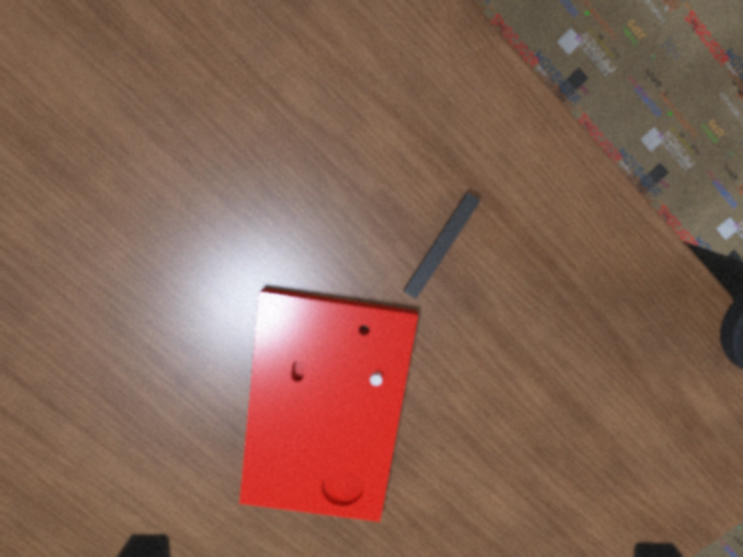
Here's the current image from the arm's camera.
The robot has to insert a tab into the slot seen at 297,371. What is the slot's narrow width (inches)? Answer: ~0.5 inches
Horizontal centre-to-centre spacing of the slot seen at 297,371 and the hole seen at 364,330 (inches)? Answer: ~2.8 inches
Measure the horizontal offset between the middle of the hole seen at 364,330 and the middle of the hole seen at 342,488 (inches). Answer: ~6.4 inches
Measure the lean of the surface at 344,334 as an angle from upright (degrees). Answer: ~90 degrees
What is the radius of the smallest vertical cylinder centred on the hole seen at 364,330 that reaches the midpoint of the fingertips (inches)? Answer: ~3.2 inches
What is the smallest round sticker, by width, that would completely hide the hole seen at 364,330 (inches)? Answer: ~0.4 inches
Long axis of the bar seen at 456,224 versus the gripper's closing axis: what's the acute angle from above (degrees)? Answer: ~59 degrees
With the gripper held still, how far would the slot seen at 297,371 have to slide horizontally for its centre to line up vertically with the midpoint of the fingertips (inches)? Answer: ~5.5 inches
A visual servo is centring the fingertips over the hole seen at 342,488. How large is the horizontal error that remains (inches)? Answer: ~9.6 inches
